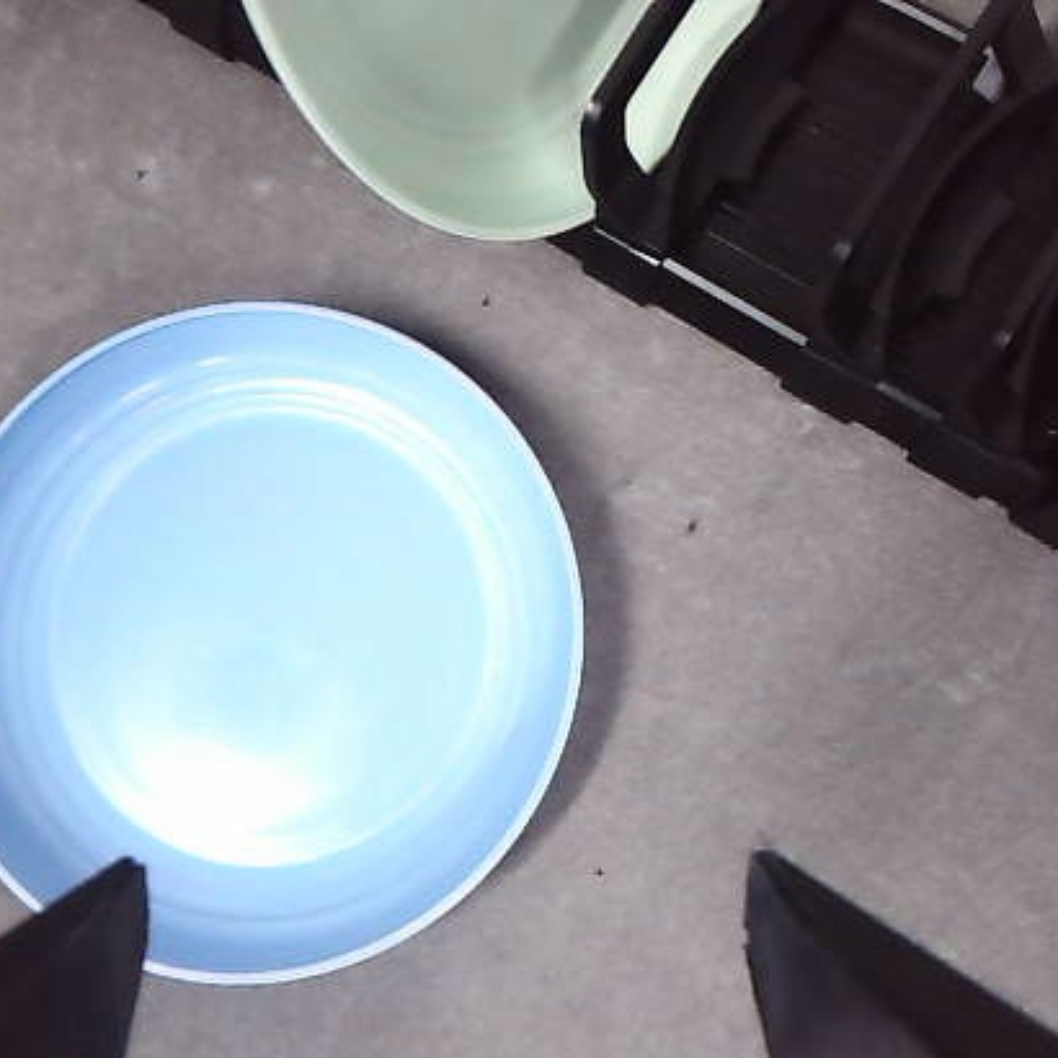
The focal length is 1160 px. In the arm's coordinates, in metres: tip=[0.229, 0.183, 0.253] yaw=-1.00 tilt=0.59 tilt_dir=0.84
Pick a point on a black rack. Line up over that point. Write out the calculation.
Black rack: at (935, 256)
Where the gripper would land: (571, 861)
Gap right in the image ≈ 0.107 m
Gap up in the image ≈ 0.172 m
Image right, in the arm's axes = (cos(yaw), sin(yaw)) = (cos(-1.00), sin(-1.00)) = (0.540, -0.841)
Image up, in the arm's axes = (-sin(yaw), cos(yaw)) = (0.841, 0.540)
Move = gap right * image right + gap up * image up = 0.107 * (0.540, -0.841) + 0.172 * (0.841, 0.540) = (0.202, 0.003) m
Target = tip + move = (0.229, 0.183) + (0.202, 0.003) = (0.431, 0.186) m
Distance to move = sqrt(0.202^2 + 0.003^2) = 0.202 m
Lined up to begin with (within 0.02 m)? 0.202 >= 0.02, so no
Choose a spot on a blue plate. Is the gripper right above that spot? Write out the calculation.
Blue plate: at (256, 636)
Where the gripper would land: (571, 861)
Gap right in the image ≈ -0.097 m
Gap up in the image ≈ 0.068 m
Image right, in the arm's axes = (cos(yaw), sin(yaw)) = (cos(-1.00), sin(-1.00)) = (0.540, -0.841)
Image up, in the arm's axes = (-sin(yaw), cos(yaw)) = (0.841, 0.540)
Move = gap right * image right + gap up * image up = -0.097 * (0.540, -0.841) + 0.068 * (0.841, 0.540) = (0.005, 0.118) m
Target = tip + move = (0.229, 0.183) + (0.005, 0.118) = (0.234, 0.301) m
Distance to move = sqrt(0.005^2 + 0.118^2) = 0.118 m
Lined up (within 0.02 m)? 0.118 >= 0.02, so no
